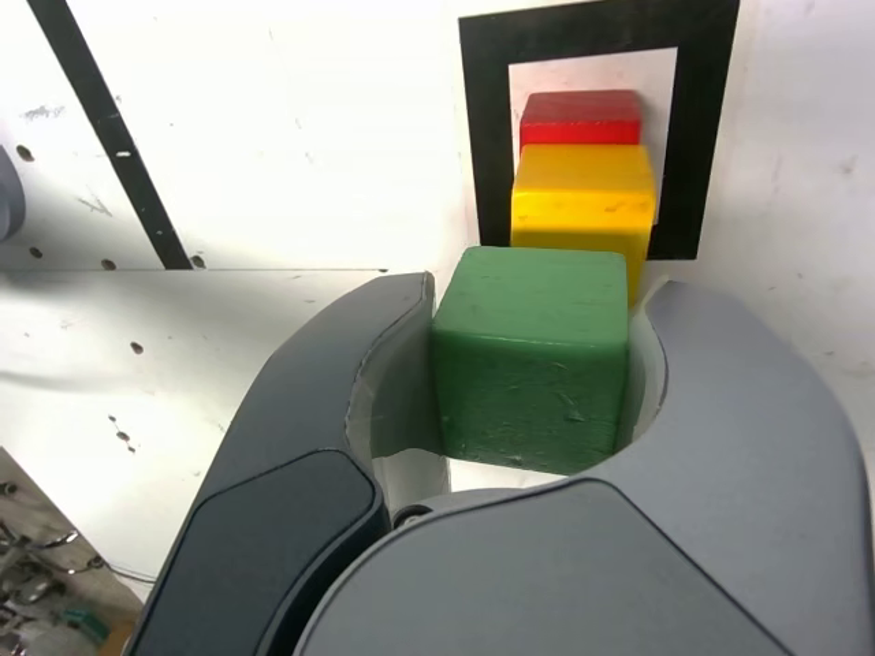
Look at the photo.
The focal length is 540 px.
[request] A tight bounding box around the thin black strip near column 171, row 252 must grow to also include the red cube near column 557, row 116. Which side edge has to be pushed outward, the left or right one?
[reply] right
[request] Going to the green cube near column 529, row 328 after the thin black strip near column 171, row 252, would the gripper head right or left?
[reply] right
[request] A robot must accept the correct claim about distance to the camera. Which does it accept: the red cube near column 557, row 116 is nearer or the green cube near column 529, row 328 is nearer?
[reply] the green cube is nearer
[request] Does the thin black strip near column 171, row 252 fail to be farther from the lens than the yellow cube near column 581, row 197?
[reply] no
[request] Is a right pan the correct fix for the yellow cube near column 581, row 197 being off-centre?
[reply] yes
[request] Which would a tape measure from the camera show a smaller reading for, the thin black strip near column 171, row 252 or the red cube near column 557, row 116?
[reply] the red cube
